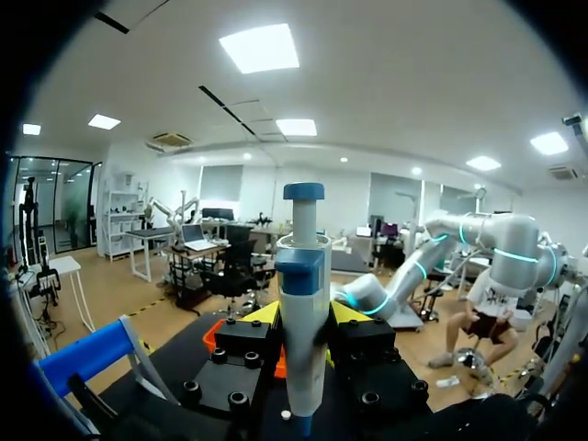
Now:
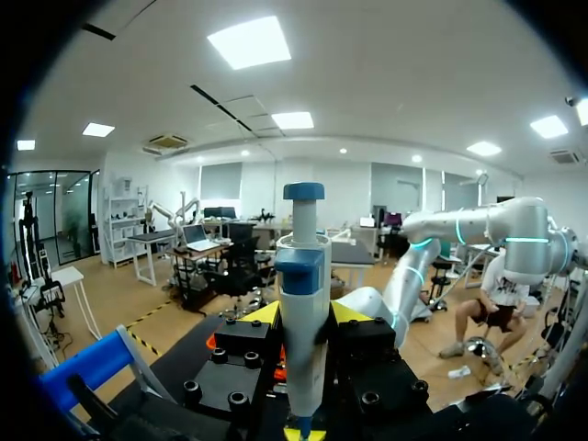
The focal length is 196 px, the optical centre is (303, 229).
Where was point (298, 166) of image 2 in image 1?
[298, 172]
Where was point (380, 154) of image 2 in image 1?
[381, 165]
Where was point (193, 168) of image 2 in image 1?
[194, 168]
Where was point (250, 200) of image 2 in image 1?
[249, 203]
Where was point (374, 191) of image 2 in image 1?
[372, 201]
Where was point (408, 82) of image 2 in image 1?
[412, 95]
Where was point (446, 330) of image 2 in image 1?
[437, 340]
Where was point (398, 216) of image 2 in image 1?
[394, 227]
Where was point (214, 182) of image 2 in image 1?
[214, 183]
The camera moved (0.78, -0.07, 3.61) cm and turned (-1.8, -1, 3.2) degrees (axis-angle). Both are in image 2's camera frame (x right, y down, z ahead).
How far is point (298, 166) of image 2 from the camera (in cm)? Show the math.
Same point in image 1: (298, 172)
Lens distortion: small
Without the rotation = (298, 172) rotated by (1.8, 1, -3.2) degrees = (298, 166)
Parallax in x = 298 − 298 = 0 px, too small to triangulate
Depth ≈ 503.1 cm
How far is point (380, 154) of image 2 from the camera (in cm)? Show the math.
Same point in image 1: (381, 165)
Lens distortion: too large to triangulate
Depth ≈ 405.5 cm
